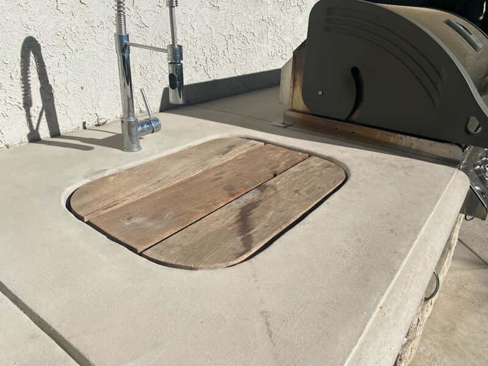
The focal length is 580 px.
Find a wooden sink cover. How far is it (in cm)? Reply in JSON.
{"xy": [206, 201], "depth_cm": 106.6}
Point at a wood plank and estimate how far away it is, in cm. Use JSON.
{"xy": [193, 197], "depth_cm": 107.9}
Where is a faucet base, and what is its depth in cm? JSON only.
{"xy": [130, 134], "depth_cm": 124.4}
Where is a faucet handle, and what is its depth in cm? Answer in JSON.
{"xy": [146, 102], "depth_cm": 123.9}
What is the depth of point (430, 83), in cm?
121.8
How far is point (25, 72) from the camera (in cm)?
126.3
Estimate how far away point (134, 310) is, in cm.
82.9
